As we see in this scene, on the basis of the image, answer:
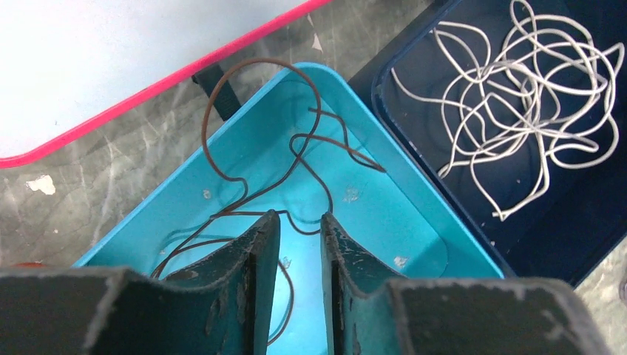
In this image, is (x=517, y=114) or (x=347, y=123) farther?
(x=517, y=114)

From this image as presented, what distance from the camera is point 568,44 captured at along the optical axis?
0.227m

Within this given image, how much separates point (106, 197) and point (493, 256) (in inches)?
9.06

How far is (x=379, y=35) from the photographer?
8.20 inches

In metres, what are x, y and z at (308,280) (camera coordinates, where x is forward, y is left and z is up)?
(0.218, 0.003, -0.069)

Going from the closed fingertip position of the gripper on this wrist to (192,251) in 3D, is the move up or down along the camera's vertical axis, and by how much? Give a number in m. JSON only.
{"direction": "down", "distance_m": 0.028}

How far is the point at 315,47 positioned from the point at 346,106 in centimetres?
5.3

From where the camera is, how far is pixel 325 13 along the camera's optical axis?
0.654ft

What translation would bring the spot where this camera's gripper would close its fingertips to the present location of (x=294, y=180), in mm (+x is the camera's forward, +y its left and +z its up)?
(57, 5, 17)

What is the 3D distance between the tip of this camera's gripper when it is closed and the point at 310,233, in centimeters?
6.7

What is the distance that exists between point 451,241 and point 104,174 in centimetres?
22.3

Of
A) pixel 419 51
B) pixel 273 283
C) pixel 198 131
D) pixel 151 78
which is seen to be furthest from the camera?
pixel 419 51

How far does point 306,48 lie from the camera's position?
200 mm

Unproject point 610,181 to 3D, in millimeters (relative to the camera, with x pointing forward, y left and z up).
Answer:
(236, -222, -2)

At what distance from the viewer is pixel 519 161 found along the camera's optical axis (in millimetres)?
241

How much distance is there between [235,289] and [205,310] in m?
0.019

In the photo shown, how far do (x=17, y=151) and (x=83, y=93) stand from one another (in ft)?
0.142

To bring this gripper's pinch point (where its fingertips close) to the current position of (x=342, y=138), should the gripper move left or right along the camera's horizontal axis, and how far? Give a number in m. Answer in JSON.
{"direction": "right", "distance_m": 0.026}

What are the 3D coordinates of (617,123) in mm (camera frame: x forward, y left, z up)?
(246, -237, 44)

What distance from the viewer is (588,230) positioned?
0.696 ft

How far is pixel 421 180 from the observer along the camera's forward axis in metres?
0.166

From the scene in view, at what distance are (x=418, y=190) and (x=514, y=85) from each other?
12.1 cm

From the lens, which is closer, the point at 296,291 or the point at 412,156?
the point at 412,156

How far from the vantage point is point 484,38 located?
0.219 metres

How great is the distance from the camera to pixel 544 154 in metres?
0.228

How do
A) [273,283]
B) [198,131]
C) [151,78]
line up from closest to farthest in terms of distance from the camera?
[273,283] < [151,78] < [198,131]
